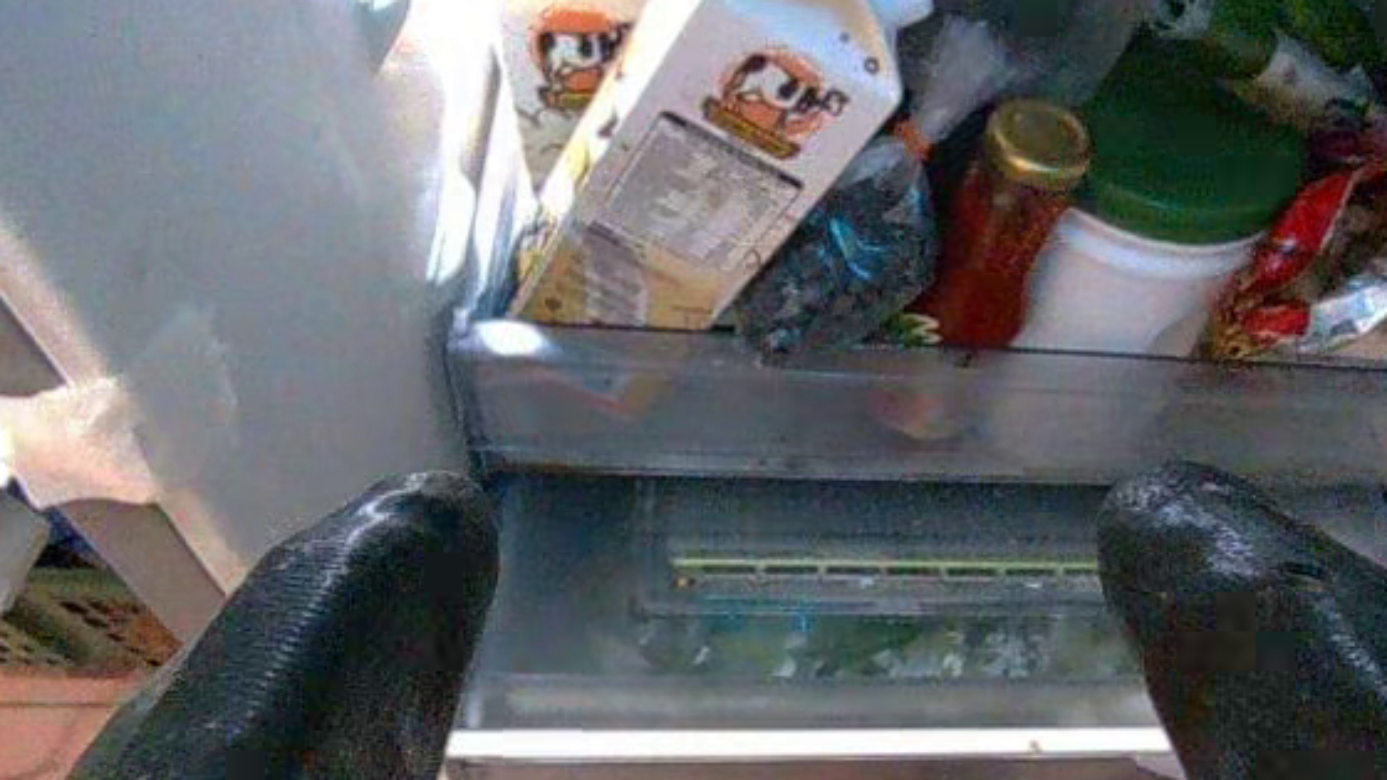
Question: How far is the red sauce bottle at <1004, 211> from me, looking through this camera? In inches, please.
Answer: Roughly 13.8 inches.

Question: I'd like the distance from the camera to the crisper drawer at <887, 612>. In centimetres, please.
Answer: Roughly 46.3 centimetres.

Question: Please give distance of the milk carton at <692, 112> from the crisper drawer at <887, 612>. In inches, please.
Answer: Roughly 9.8 inches.

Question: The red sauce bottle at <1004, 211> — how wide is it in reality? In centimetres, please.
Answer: Roughly 3.6 centimetres.

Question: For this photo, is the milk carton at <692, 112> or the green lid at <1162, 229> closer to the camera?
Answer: The milk carton.

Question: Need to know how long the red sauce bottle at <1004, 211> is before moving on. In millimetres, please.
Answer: Roughly 95 millimetres.

